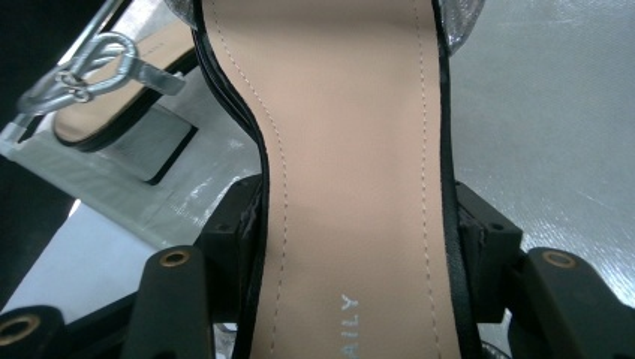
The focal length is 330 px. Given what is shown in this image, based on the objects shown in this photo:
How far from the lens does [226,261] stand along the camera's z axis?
0.067 m

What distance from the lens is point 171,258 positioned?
6.6 cm

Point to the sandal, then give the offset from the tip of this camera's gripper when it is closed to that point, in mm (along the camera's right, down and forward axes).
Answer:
(352, 150), offset (0, -15, -35)

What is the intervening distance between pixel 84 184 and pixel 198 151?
3.49 inches

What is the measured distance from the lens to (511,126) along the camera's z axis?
152 mm

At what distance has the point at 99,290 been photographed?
42.5 centimetres

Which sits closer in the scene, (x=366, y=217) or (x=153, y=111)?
(x=366, y=217)

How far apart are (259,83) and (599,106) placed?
154mm

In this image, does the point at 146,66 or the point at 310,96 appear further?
the point at 146,66

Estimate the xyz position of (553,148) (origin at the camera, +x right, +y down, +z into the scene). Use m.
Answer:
(0.105, -0.014, 0.143)

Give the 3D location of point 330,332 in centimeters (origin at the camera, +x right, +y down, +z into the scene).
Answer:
(0.3, 2.9, 6.3)

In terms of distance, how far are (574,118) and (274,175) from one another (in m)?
0.146

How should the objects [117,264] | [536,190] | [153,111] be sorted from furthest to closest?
[117,264], [153,111], [536,190]

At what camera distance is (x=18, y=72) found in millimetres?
1006

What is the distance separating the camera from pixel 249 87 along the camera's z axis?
0.078m

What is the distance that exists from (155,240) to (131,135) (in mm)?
63

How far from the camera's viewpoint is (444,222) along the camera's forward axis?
2.81 inches

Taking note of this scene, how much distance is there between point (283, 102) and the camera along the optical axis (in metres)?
0.079
